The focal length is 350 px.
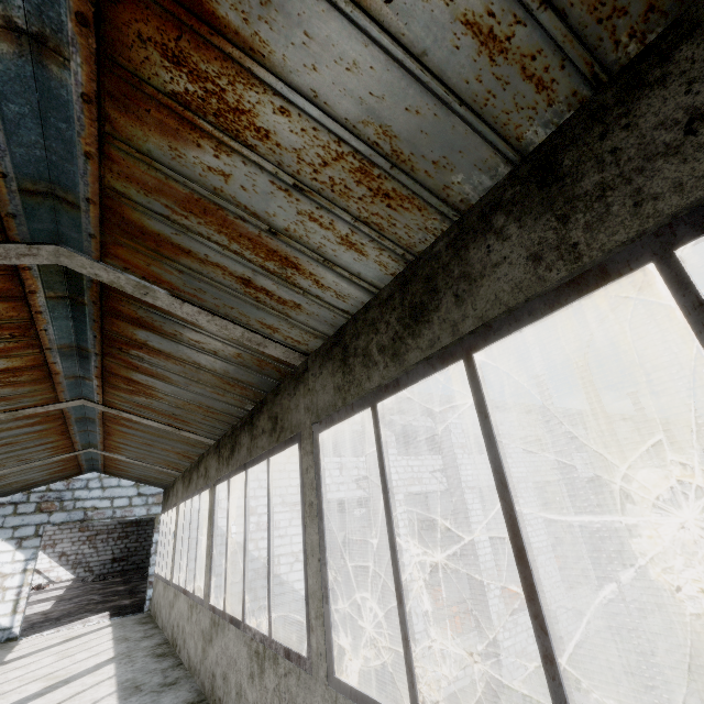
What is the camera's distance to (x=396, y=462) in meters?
14.8

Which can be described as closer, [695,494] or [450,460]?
[450,460]

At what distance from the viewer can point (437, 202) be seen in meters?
1.64

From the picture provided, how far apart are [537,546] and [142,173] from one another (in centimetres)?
2118

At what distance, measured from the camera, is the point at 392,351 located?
196cm

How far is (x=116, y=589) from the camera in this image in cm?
1406

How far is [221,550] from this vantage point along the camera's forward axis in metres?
10.2

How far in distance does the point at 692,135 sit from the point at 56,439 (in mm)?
7856

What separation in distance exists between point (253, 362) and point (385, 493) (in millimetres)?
1807

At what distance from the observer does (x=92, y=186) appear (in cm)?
186

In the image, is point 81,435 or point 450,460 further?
point 450,460

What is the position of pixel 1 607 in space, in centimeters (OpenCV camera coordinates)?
(-762, 557, 766)

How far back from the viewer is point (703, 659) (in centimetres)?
571

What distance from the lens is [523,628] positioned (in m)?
14.7

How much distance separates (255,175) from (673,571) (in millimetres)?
8985

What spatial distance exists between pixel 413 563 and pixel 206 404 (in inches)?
488

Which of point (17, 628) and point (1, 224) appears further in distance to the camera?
point (17, 628)

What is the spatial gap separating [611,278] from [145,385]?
4.31 m

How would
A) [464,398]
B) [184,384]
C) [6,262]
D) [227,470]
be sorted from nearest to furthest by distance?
[6,262], [184,384], [227,470], [464,398]

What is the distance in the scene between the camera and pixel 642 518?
6.62 meters

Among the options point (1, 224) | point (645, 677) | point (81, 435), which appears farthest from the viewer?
point (645, 677)

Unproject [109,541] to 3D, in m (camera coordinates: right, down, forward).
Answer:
(-15.71, 12.29, 22.80)

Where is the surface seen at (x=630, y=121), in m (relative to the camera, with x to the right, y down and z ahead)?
(0.87, -0.72, 1.10)
